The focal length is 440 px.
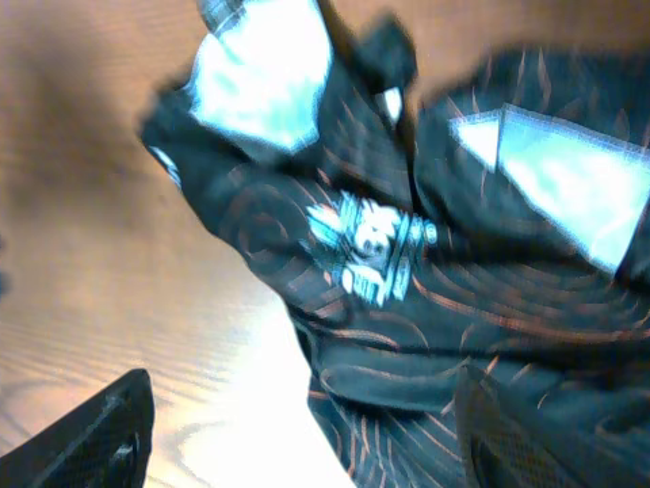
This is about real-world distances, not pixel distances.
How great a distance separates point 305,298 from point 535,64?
0.582 ft

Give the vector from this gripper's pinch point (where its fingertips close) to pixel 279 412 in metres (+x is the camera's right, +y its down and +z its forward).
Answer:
(-0.028, 0.088, 0.224)

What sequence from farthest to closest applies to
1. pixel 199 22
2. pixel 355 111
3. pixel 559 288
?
pixel 199 22, pixel 355 111, pixel 559 288

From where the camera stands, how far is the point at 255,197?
25.3 cm

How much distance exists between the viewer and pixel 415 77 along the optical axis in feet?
0.870

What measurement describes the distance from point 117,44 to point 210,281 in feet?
0.650

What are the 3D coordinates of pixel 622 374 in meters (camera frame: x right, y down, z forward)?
(0.147, 0.065, 0.225)

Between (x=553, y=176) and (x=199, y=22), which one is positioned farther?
(x=199, y=22)

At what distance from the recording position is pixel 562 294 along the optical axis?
226 mm

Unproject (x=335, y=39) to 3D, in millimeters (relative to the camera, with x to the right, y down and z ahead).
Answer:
(6, -129, 277)

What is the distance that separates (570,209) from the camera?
23.3cm

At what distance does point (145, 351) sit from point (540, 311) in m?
0.290

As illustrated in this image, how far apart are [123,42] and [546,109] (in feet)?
0.980

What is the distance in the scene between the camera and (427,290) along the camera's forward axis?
229 millimetres

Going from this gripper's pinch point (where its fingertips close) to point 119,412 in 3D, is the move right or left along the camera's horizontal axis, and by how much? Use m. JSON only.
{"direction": "left", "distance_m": 0.031}

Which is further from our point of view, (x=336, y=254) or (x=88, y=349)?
(x=88, y=349)

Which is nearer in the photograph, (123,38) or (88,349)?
(123,38)

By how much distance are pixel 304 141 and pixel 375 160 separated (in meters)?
0.048

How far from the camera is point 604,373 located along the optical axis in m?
0.225

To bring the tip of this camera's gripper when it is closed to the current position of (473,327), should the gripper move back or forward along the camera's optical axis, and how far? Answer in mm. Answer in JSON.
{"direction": "forward", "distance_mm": 133}

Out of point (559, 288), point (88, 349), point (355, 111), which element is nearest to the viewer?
point (559, 288)

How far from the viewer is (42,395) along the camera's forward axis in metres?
0.398

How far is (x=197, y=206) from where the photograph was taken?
279 mm

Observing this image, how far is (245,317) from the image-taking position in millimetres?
319

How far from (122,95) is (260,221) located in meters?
0.179

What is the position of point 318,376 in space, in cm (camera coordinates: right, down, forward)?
(-0.4, 7.5, 25.0)

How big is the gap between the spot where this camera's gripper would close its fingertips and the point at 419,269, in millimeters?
149
